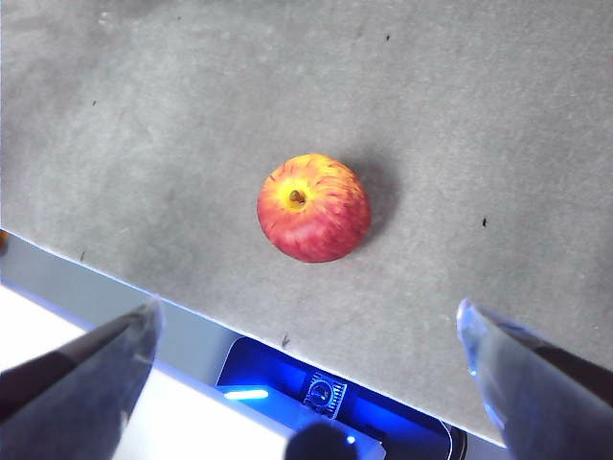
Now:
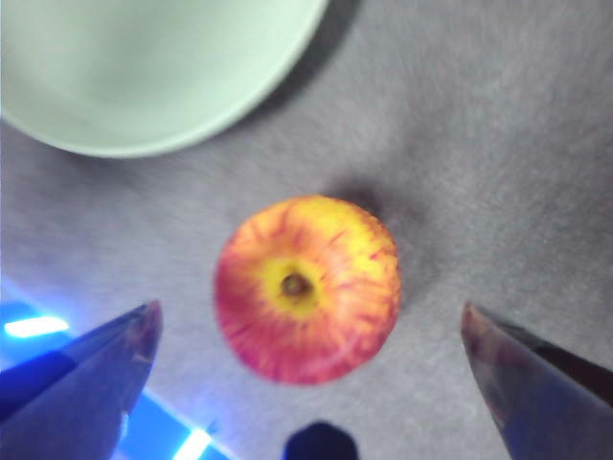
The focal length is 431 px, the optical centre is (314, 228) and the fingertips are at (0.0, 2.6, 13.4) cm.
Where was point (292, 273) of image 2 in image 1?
[294, 191]
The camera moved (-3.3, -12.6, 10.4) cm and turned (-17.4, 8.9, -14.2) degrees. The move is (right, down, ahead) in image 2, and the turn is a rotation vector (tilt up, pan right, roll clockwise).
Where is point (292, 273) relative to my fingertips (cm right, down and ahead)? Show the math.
Match in image 1: (294, 191)
Lens distortion: small
Without the rotation = (294, 191) rotated by (17.4, -8.9, 14.2) degrees = (250, 37)
Parallax in y = 37 - 273 = -236 px
Pixels from centre = 37 - 228 = -191 px
Depth = (focal length × move down - pixels from centre × move ahead) / parallax = (431 × (-12.6) - (-191) × 10.4) / (-236) = (-5430.6 - (-1986.4)) / (-236) = -3444.2 / (-236) = 14.6 cm
Right of the camera = (x - centre x) × depth / focal length = (292 - 314) × 14.6 / 431 = -0.7 cm
Down from the camera = (y - centre y) × depth / focal length = (273 - 228) × 14.6 / 431 = 1.5 cm
Offset = (right, down, depth) - fingertips = (-0.7, 1.5, 14.6) - (0.0, 2.6, 13.4) = (-0.7, -1.1, 1.2) cm
Would closing now pinch that exact spot? no
